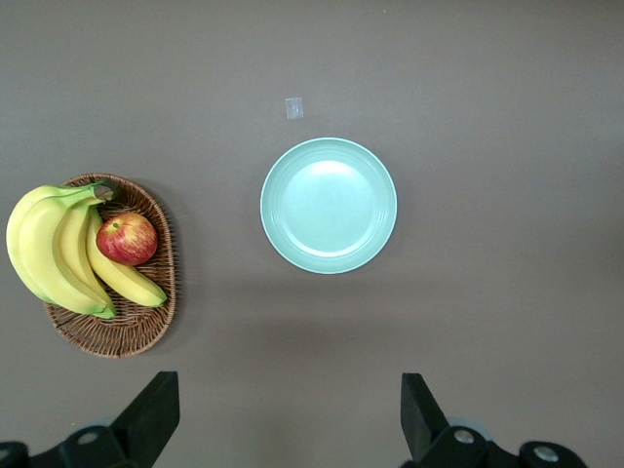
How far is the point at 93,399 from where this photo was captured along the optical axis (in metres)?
0.619

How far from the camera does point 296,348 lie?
598 millimetres

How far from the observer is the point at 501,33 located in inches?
21.03

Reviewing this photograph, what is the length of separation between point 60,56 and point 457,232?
649mm

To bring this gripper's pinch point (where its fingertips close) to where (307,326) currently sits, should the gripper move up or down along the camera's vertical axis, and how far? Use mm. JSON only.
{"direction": "down", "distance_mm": 76}

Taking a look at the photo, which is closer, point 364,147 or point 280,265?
point 364,147

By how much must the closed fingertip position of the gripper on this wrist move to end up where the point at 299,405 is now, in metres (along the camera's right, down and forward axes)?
(-0.014, 0.208, 0.445)

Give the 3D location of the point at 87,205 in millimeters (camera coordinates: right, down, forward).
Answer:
(-312, -45, 513)

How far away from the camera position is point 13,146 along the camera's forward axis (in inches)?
22.60

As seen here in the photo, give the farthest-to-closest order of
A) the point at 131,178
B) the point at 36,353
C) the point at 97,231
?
the point at 36,353
the point at 131,178
the point at 97,231

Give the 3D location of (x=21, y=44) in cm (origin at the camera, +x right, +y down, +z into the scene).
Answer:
(-43.4, -28.7, 55.6)

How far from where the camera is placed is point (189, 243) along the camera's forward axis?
1.916 ft

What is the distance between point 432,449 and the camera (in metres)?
0.101

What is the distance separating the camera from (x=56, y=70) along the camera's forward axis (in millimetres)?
559

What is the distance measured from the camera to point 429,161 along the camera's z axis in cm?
56.0

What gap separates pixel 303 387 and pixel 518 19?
2.082 feet

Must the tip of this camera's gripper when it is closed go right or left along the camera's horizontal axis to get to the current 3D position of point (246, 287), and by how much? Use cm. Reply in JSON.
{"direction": "left", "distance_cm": 9.7}

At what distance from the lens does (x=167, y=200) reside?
1.894 ft

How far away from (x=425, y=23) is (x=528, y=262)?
0.384 metres

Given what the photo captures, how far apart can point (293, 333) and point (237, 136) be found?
315mm

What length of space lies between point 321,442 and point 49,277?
47.2 centimetres

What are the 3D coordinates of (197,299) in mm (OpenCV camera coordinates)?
(-185, 97, 593)

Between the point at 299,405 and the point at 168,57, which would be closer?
the point at 168,57

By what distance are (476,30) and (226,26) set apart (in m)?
0.359

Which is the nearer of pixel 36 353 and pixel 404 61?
pixel 404 61

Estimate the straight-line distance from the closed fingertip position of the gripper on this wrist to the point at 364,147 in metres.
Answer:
0.425

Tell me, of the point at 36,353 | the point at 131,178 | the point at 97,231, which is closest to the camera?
the point at 97,231
